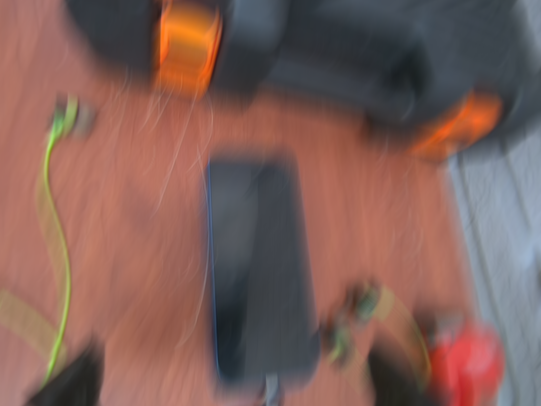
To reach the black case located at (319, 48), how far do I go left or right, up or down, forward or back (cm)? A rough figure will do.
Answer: 6 centimetres right, 10 centimetres up, 16 centimetres forward
